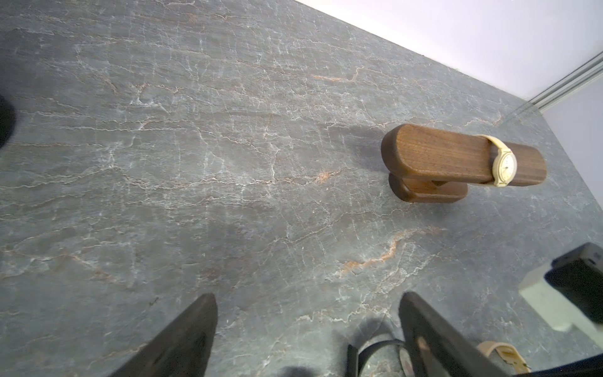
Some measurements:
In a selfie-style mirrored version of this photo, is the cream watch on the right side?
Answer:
no
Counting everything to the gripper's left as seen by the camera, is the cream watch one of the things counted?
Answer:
no
